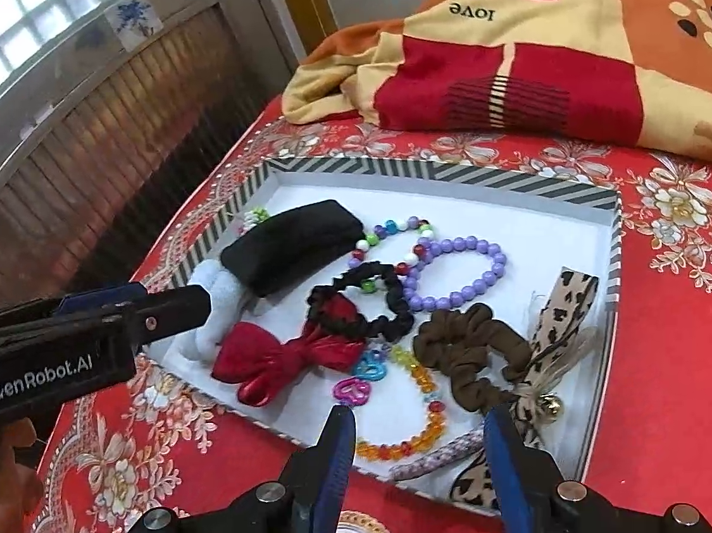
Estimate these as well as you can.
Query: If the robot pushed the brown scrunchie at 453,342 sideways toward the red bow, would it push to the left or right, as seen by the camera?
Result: left
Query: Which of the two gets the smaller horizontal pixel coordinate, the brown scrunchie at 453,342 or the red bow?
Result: the red bow
